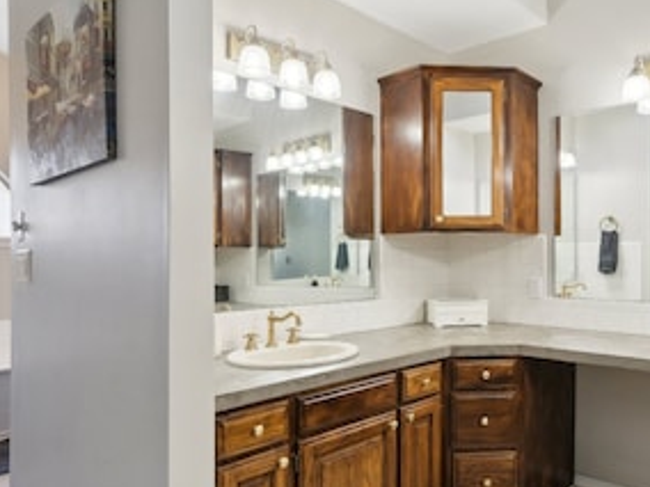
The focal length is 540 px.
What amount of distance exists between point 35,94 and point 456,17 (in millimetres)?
1939

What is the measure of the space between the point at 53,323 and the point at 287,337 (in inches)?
34.4

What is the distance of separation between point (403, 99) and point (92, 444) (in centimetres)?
202

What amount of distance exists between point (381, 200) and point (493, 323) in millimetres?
938

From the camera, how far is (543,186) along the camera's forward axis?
2.75 metres

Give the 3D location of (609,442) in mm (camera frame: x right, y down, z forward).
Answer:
(1449, 1006, 2476)

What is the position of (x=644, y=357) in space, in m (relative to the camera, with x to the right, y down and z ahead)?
(1.22, 0.43, 1.84)

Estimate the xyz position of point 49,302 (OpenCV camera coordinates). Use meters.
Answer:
(-0.93, 0.22, 2.09)

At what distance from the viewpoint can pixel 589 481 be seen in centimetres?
255

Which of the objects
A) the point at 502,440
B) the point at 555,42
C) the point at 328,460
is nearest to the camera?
the point at 328,460

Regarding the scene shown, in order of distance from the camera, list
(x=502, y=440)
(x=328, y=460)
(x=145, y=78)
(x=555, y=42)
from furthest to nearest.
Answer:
(x=555, y=42)
(x=502, y=440)
(x=328, y=460)
(x=145, y=78)

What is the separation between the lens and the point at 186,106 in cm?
140

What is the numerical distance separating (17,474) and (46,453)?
425 mm

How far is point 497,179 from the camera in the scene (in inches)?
103

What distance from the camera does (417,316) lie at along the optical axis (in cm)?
302

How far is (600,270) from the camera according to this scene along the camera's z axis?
251 centimetres

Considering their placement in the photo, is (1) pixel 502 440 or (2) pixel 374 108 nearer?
(1) pixel 502 440

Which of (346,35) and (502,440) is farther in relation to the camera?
(346,35)

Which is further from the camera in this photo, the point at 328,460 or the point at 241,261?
the point at 241,261

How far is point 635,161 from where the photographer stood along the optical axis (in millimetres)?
2399

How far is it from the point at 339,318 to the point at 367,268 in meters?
0.32

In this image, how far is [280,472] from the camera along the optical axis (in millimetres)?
1721

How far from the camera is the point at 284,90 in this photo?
100 inches
